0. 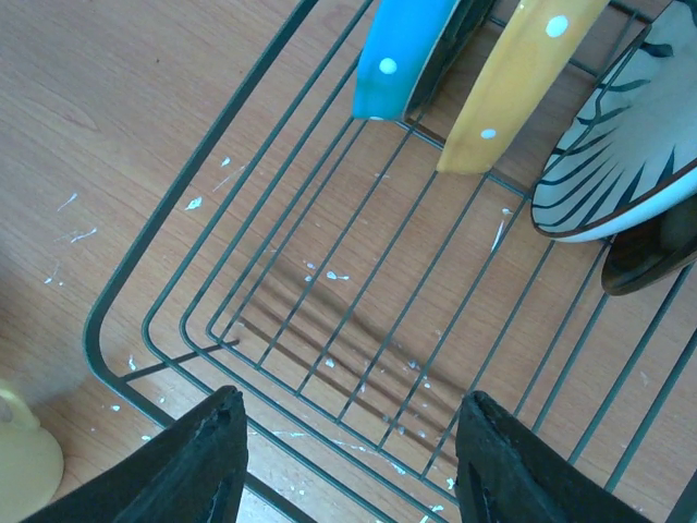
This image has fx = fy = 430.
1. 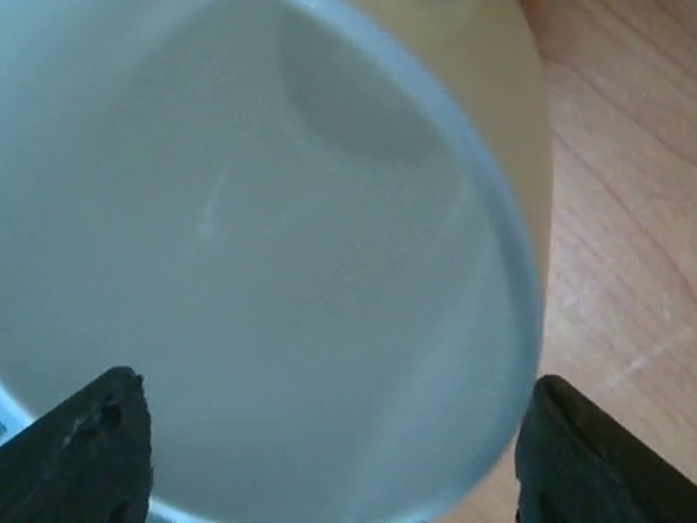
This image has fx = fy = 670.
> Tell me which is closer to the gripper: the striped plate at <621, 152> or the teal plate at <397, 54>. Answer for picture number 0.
the teal plate
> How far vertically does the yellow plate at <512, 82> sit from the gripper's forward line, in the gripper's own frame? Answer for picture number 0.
58mm up
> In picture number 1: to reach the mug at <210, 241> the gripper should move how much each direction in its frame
24mm left, 3mm up and 36mm forward
